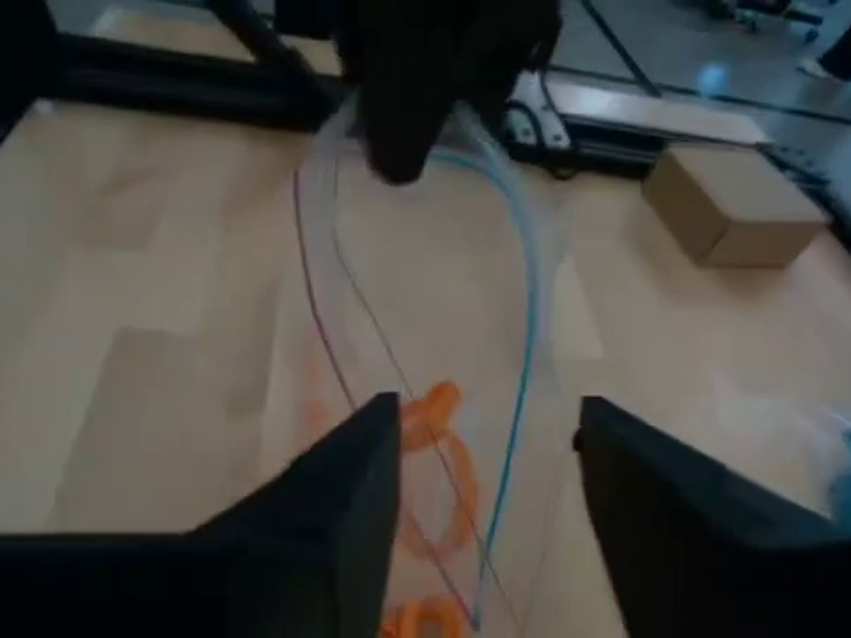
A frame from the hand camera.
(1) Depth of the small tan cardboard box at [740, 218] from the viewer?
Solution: about 44.9cm
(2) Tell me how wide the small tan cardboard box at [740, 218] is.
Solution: about 14.5cm
